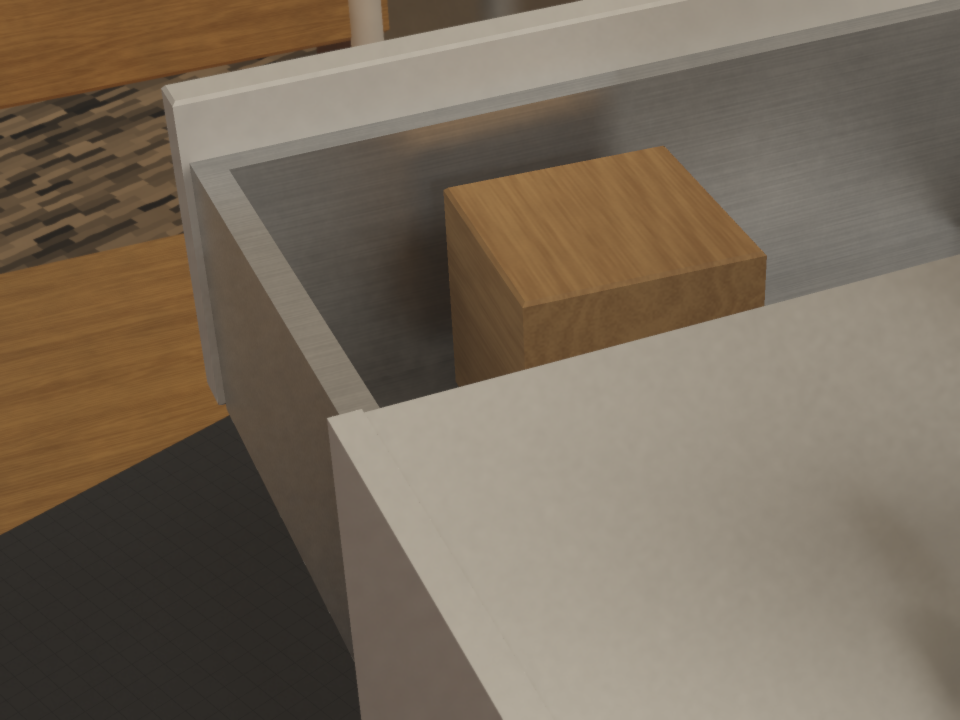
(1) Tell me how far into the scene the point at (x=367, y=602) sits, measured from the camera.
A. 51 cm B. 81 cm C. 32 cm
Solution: C.
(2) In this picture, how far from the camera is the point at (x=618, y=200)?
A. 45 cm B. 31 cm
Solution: A.
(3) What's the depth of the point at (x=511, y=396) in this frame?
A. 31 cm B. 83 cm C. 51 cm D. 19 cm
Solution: A.
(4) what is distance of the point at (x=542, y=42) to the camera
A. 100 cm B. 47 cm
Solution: B.
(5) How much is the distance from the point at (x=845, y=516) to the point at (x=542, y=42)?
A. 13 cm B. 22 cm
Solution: B.
